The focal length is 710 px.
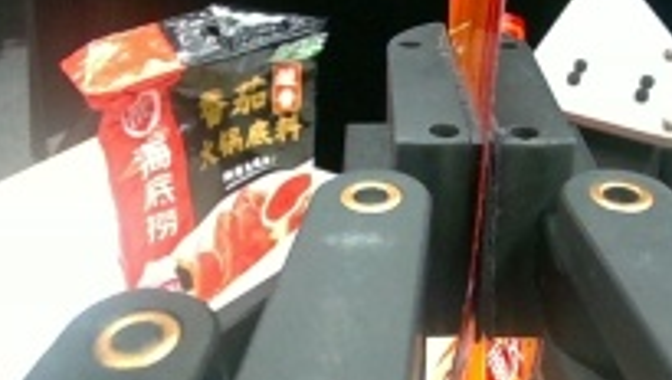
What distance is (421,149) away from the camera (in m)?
0.089

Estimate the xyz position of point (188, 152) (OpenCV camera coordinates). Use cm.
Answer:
(-8.0, -2.2, 40.0)

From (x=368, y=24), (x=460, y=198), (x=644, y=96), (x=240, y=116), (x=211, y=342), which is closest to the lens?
(x=211, y=342)

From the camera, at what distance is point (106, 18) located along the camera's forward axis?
155.0cm

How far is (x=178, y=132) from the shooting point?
392mm

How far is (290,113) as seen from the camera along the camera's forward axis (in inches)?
17.46

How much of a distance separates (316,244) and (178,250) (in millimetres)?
353

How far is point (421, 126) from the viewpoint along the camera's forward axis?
9.3 cm

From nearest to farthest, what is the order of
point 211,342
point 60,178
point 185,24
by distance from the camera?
point 211,342 → point 185,24 → point 60,178

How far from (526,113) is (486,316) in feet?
0.087

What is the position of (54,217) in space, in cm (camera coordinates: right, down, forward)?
(-21.9, 2.0, 58.7)

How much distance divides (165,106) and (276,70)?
7.4 cm

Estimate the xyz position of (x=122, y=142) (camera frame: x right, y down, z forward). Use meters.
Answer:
(-0.105, -0.025, 0.367)

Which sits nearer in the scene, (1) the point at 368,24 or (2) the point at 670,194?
(2) the point at 670,194

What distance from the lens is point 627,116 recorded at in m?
0.215

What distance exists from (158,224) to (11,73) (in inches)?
93.31

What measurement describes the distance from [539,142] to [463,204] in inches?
0.52

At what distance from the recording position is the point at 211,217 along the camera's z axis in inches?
16.82

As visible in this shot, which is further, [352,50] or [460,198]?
[352,50]

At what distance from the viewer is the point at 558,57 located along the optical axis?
0.770 ft

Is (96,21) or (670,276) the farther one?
(96,21)

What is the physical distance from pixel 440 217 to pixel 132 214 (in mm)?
317

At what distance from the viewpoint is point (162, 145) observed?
0.385 metres
